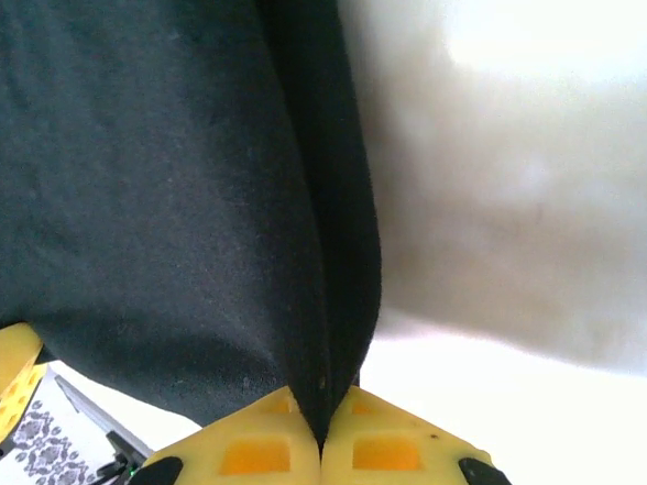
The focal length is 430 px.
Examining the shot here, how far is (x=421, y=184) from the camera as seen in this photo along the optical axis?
8.4 cm

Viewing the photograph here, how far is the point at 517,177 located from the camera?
72mm

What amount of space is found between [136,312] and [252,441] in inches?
4.65

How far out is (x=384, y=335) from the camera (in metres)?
0.113

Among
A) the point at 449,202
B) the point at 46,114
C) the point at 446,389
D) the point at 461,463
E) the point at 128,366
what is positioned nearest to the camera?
the point at 461,463

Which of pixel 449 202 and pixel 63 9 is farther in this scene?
pixel 63 9

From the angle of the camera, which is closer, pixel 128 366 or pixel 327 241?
pixel 327 241

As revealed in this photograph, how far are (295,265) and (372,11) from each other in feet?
0.166

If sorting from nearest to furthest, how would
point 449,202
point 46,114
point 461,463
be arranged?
point 461,463, point 449,202, point 46,114

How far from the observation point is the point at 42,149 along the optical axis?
0.158m

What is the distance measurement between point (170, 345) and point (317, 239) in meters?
0.102

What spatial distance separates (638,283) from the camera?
67 millimetres

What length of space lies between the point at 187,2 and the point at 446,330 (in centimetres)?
8.7

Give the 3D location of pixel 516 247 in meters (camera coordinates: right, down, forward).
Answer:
(0.035, 0.001, 0.078)

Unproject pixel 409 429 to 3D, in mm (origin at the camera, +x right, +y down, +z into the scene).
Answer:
(14, 31, 71)

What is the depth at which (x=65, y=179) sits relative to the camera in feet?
0.516

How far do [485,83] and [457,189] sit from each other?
0.064 feet

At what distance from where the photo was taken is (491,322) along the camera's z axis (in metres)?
0.089

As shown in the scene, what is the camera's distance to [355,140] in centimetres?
8.3

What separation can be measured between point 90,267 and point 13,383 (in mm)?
88

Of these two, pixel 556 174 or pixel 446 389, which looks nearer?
pixel 556 174

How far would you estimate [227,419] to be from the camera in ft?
0.247

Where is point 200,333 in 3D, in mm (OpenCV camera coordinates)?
(-42, 31, 148)
